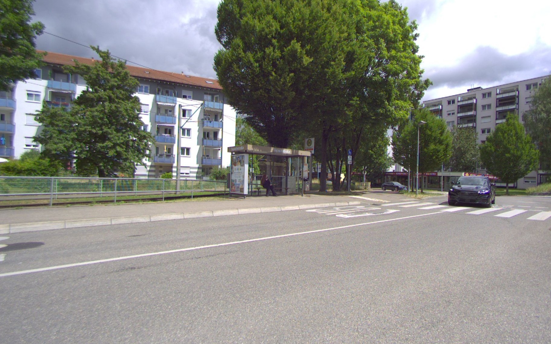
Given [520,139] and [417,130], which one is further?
[520,139]

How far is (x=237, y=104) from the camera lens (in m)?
16.9

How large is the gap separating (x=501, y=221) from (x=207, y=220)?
9.35 metres

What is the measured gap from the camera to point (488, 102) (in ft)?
229

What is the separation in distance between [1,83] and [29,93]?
25.7 meters

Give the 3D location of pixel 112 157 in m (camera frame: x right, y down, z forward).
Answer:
(-13.94, -1.17, 25.51)

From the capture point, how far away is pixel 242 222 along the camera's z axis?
8.50 meters

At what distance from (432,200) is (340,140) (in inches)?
467

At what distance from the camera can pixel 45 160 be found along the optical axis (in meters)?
25.8

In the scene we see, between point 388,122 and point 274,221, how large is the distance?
49.2ft

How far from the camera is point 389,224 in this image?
852cm

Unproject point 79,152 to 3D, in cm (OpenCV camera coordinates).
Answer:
(-1339, -130, 2039)

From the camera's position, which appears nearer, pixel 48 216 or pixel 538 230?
pixel 48 216

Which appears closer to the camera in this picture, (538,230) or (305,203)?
(538,230)

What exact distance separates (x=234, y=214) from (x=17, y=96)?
40189mm

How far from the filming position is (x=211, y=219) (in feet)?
28.6

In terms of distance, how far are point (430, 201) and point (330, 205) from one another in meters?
6.72

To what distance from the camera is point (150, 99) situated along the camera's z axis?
1636 inches

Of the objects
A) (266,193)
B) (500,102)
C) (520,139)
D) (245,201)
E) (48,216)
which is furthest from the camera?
(500,102)

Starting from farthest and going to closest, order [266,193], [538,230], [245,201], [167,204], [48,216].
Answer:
[266,193] > [245,201] > [167,204] > [538,230] > [48,216]

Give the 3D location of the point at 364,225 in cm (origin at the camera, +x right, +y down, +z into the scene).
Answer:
(254, 145, 841)

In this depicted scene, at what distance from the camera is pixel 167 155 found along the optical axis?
41.4 metres

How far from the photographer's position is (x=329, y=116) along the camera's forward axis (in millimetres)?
18145
